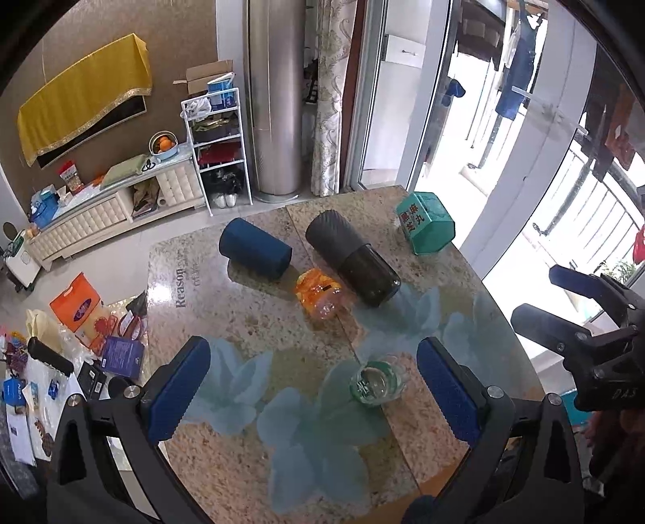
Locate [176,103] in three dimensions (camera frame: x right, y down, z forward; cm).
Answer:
(-95.1, -111.3, 119.6)

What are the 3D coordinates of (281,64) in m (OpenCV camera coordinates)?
(-0.197, -1.118, 1.011)

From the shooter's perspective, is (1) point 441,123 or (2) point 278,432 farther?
(1) point 441,123

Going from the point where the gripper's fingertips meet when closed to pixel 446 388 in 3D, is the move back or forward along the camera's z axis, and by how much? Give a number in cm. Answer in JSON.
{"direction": "back", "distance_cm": 5.1}

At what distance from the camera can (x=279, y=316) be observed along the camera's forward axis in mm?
388

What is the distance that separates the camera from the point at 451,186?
2.082 m

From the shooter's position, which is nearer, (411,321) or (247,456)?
(247,456)

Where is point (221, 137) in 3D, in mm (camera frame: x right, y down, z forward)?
(-561, -769, 1233)

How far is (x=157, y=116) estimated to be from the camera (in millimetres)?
1192

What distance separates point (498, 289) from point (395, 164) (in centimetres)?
127.6

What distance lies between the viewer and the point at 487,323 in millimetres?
390

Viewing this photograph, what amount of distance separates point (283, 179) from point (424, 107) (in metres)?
1.053

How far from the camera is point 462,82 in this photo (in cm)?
144.7

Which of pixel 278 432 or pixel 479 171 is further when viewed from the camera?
pixel 479 171

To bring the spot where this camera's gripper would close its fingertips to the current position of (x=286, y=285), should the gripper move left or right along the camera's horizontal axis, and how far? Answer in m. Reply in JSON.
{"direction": "left", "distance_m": 0.052}

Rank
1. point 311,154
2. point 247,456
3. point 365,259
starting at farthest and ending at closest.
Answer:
point 311,154 → point 365,259 → point 247,456

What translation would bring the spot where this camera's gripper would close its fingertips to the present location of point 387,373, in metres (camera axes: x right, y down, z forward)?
(0.092, 0.104, 0.165)

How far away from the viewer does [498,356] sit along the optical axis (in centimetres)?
34.7

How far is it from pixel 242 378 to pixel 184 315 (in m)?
0.152

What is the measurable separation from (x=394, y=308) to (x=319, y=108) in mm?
1337

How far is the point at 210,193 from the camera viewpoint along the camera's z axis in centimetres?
157.8

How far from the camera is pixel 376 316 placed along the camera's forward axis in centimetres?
39.6

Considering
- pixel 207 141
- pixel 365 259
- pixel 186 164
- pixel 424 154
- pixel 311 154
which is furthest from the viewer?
pixel 311 154

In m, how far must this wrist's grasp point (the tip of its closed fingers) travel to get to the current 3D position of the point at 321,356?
0.243

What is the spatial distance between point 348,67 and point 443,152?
4.377 feet

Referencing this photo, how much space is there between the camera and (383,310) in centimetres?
40.4

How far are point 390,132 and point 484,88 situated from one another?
131.5 cm
